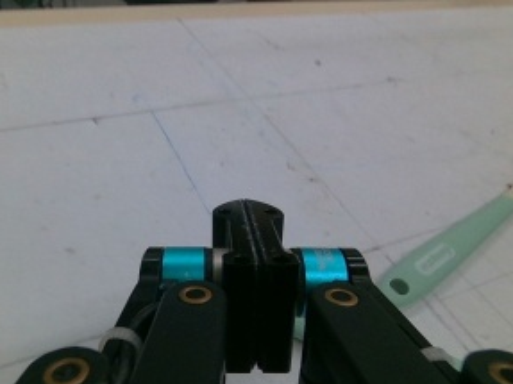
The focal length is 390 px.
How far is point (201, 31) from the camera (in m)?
0.32
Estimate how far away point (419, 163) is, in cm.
22.0
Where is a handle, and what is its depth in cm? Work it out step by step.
Location: (415, 275)
Edges: (441, 235), (462, 262)
Size in the image = √((462 - 441)² + (262 - 235)²) = 34 px
Physical size ≈ 1.4 cm
Distance from the camera = focal length × physical size / size in the image = 390 × 1.4 / 34 = 16.1 cm
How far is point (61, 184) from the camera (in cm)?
17.8
